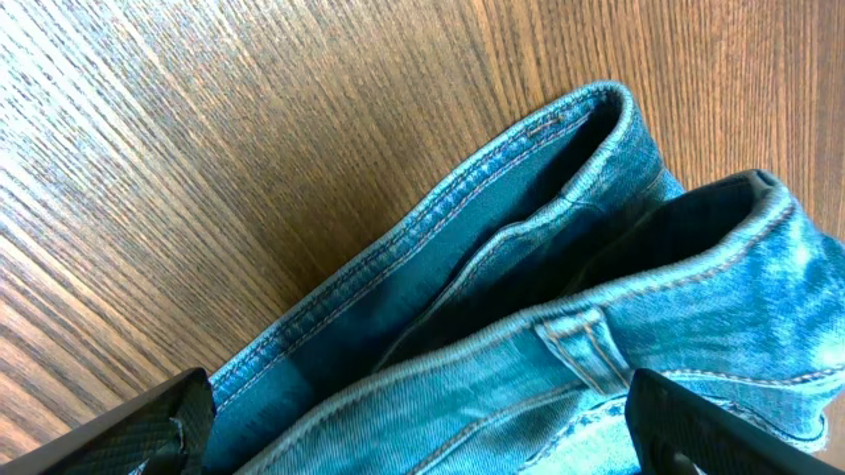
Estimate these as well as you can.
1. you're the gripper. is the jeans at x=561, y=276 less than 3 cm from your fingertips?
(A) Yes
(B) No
B
